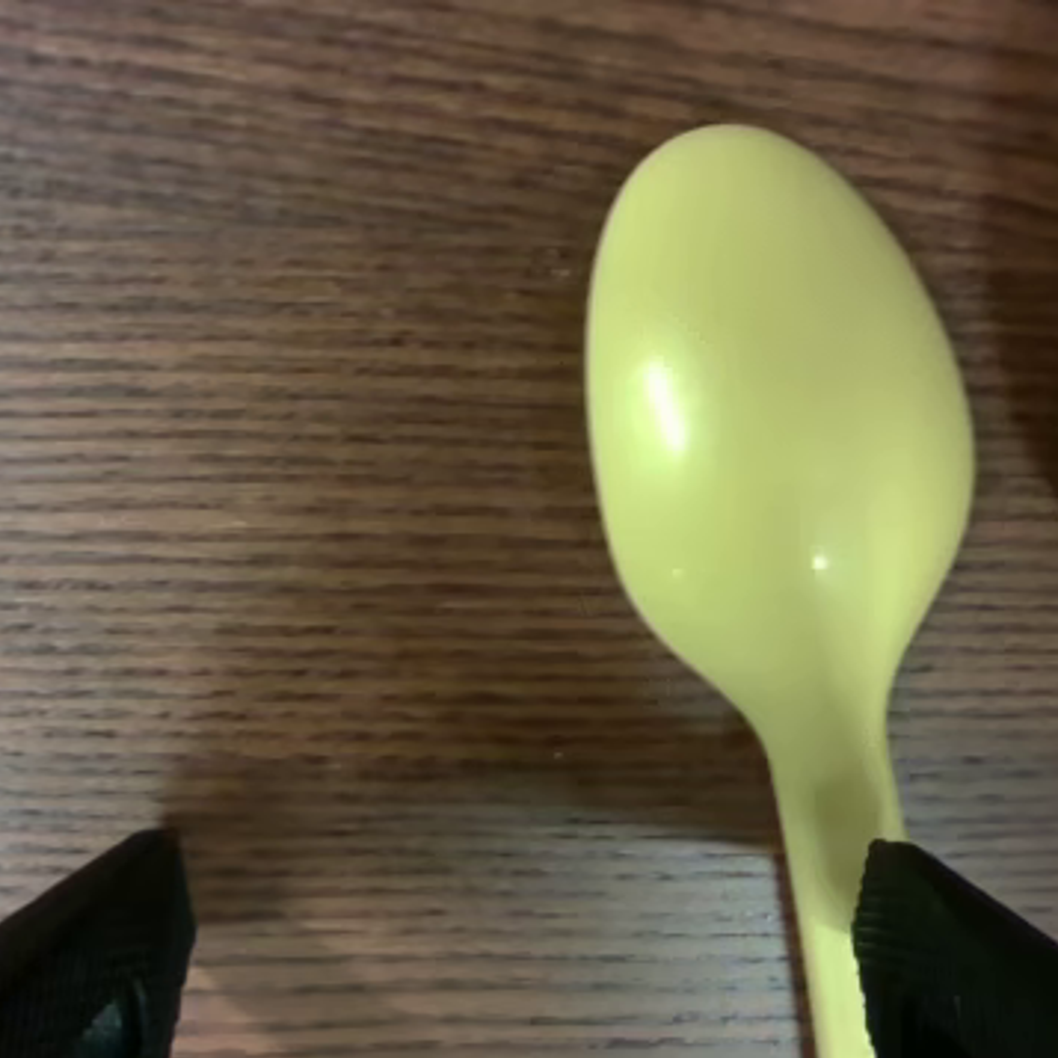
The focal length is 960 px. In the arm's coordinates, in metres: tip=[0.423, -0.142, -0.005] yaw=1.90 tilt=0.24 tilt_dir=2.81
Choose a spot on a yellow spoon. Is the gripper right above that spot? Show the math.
Yellow spoon: at (777, 398)
Going straight down, the gripper lands at: (511, 848)
Error right in the picture ≈ 0.022 m
Error up in the picture ≈ 0.049 m
Picture right, in the arm's axes = (cos(yaw), sin(yaw)) = (cos(1.90), sin(1.90)) = (-0.323, 0.946)
Picture up, in the arm's axes = (-sin(yaw), cos(yaw)) = (-0.946, -0.323)
Move = error right × picture right + error up × picture up = 0.022 × (-0.323, 0.946) + 0.049 × (-0.946, -0.323) = (-0.053, 0.005) m
Target = tip + move = (0.423, -0.142) + (-0.053, 0.005) = (0.370, -0.137) m
Length of the move = √((-0.053)² + 0.005²) = 0.053 m
Lined up (within 0.02 m)? 0.053 ≥ 0.02, so no
